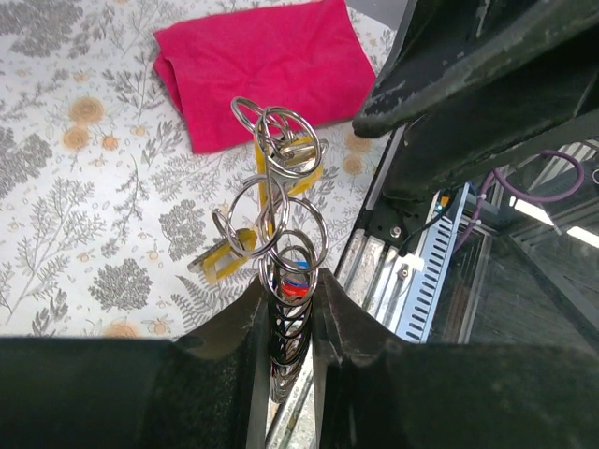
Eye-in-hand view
Estimate the real-world distance between the spot at pixel (115,271) and the spot at pixel (378,221). Measure in centimetres. Roughly is fine. Just the number.
32
From where this photo was taken, how far away is the spot at pixel (376,213), in centimetres? Roughly is fine. Just the number.
47
What's nearer the camera in this picture, the spot at pixel (250,14) or the spot at pixel (340,266)?
spot at pixel (340,266)
For my depth test, please say which of the spot at pixel (494,324) and the spot at pixel (255,13) is the farther object.
spot at pixel (494,324)
How far does the camera sit from the spot at pixel (378,221), in centimetres? Roughly is fine. Just the number.
47
Distance from camera to the spot at pixel (115,271): does it exceed 20 centimeters? (Y/N)
Y
Now find how far the spot at pixel (376,213) is from the spot at pixel (494,324). Measure in centimetres. Roughly is fine. Just the number.
68
